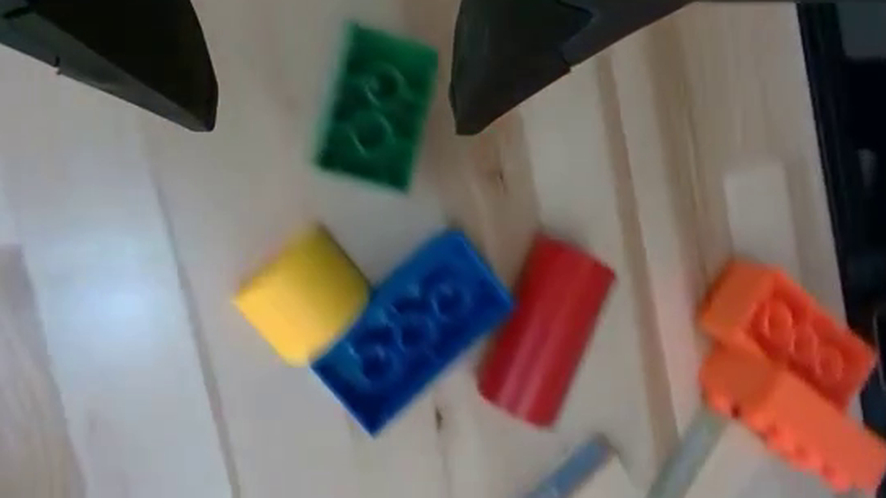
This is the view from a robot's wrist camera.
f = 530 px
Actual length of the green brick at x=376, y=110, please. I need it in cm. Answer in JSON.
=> {"answer_cm": 4.7}
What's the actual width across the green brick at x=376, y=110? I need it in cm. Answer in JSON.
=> {"answer_cm": 3.0}
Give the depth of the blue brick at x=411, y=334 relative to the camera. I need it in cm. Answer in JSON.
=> {"answer_cm": 17.1}
